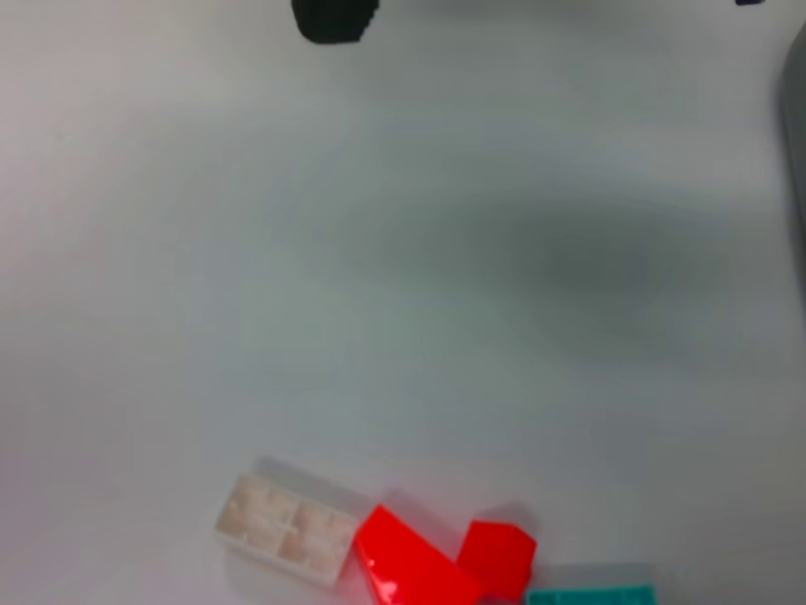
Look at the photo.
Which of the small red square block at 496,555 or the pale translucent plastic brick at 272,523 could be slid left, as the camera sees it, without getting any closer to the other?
the pale translucent plastic brick

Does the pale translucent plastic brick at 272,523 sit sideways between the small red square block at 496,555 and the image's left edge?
yes

